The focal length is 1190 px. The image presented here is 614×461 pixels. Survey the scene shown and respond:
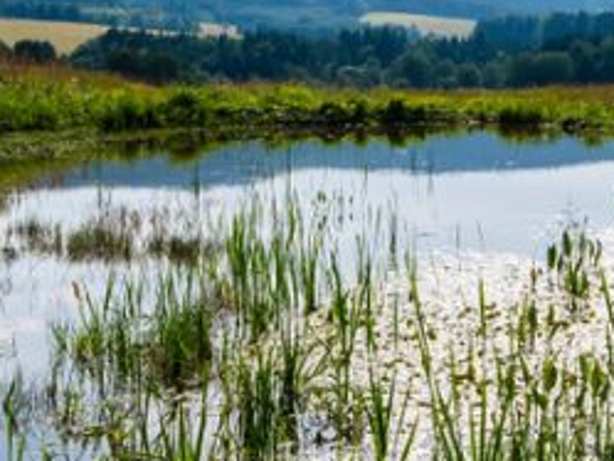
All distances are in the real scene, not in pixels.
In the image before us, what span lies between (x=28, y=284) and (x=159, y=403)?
4161 mm

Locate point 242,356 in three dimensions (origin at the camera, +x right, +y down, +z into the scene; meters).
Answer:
(-0.41, 0.79, 7.60)

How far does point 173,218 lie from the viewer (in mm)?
14541

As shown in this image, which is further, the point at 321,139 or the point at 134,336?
the point at 321,139

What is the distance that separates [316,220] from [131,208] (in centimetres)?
346

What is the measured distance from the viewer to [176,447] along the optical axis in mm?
6391

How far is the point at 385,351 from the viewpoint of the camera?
825 cm

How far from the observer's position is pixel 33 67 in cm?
3482

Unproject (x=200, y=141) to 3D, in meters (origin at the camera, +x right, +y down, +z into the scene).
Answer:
(-2.45, -2.06, 27.38)

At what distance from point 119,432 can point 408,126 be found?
2762 centimetres

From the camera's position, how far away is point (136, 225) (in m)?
14.0

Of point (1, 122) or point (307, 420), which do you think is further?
point (1, 122)

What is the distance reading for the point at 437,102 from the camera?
3747 centimetres

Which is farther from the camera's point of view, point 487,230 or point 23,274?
point 487,230

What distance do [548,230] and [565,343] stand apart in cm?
561

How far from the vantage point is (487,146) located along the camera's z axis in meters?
26.5

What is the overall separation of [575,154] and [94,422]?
746 inches

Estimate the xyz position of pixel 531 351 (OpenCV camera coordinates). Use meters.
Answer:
(1.49, 0.80, 7.97)

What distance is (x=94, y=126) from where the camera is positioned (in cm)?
2929

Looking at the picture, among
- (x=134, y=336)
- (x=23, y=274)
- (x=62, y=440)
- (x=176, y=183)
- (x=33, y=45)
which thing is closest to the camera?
(x=62, y=440)

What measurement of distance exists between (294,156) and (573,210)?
351 inches

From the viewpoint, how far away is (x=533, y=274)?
10275 millimetres

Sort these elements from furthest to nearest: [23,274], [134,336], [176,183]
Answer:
[176,183]
[23,274]
[134,336]
